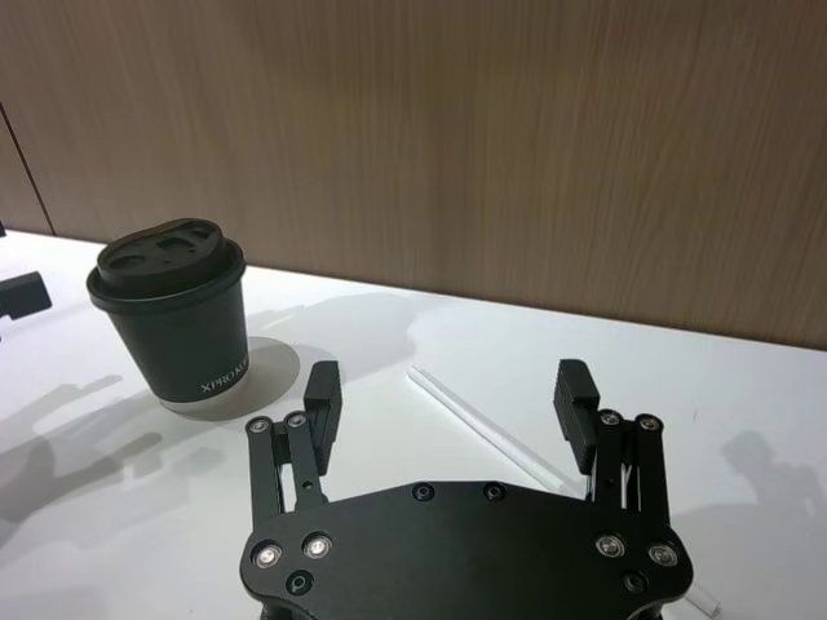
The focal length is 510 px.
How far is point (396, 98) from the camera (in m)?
0.388
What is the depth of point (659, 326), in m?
0.408
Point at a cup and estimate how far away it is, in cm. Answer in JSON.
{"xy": [164, 280], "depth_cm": 28.3}
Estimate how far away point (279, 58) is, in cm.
40.2
